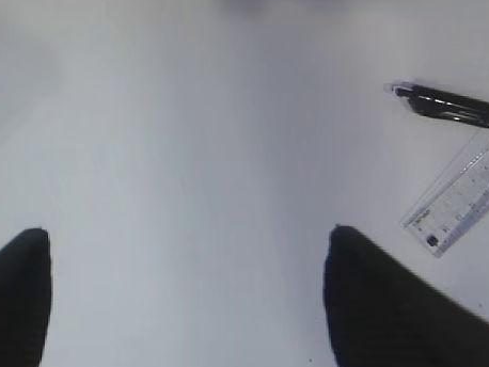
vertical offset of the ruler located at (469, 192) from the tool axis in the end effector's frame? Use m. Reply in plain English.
The TCP, moving up or down in the tool frame to center on the ruler located at (469, 192), needs to go 0.072 m down.

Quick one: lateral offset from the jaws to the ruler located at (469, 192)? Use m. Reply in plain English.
The lateral offset of the ruler located at (469, 192) from the gripper fingertips is 0.163 m right.

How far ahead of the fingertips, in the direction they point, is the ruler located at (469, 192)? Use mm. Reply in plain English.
The forward distance from the fingertips along the tool axis to the ruler located at (469, 192) is 171 mm.

